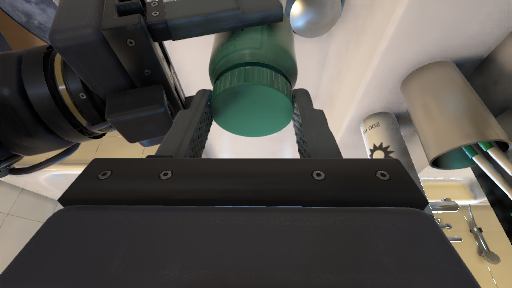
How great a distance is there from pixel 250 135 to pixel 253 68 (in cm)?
5.6

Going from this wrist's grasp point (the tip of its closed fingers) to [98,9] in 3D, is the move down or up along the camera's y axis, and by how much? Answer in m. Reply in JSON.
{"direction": "up", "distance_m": 0.043}

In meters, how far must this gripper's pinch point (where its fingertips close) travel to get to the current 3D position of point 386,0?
0.196

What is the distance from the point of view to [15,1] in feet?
3.469

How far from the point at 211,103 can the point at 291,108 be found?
2.06 inches

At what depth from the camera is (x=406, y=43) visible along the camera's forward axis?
9.78 inches

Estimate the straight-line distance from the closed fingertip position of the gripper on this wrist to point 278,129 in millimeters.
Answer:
29

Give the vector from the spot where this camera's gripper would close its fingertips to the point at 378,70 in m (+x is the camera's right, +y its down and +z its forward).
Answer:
(0.158, -0.062, 0.120)

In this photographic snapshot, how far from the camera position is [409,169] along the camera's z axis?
0.297m

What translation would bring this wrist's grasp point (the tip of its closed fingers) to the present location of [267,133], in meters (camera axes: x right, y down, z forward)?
(0.011, 0.023, 0.010)

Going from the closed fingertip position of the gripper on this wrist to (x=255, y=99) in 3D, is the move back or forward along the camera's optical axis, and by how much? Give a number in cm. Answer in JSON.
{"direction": "back", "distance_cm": 2.2}

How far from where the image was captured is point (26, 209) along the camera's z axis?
1609 mm

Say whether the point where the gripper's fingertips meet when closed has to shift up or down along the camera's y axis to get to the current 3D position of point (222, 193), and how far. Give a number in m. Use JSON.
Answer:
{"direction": "down", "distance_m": 0.046}

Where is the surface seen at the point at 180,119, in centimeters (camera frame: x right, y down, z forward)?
(-4.2, -1.4, 12.4)

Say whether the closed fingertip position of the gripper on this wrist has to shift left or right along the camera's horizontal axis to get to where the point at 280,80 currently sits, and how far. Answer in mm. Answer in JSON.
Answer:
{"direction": "right", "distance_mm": 18}

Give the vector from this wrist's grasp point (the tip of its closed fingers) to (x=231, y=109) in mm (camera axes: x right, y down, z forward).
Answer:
(-14, 8, -13)

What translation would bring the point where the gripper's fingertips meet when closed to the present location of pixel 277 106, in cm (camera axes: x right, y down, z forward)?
(1.6, 0.7, -1.7)

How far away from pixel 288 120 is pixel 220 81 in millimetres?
54

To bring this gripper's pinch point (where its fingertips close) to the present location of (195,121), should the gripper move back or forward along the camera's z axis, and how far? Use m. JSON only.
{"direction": "back", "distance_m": 0.038}

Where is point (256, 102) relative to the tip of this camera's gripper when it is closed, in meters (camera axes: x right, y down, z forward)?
(0.003, 0.005, -0.020)
